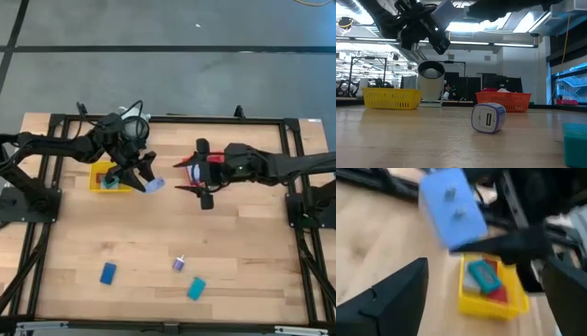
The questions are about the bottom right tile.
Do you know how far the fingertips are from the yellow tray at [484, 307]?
About 28 cm
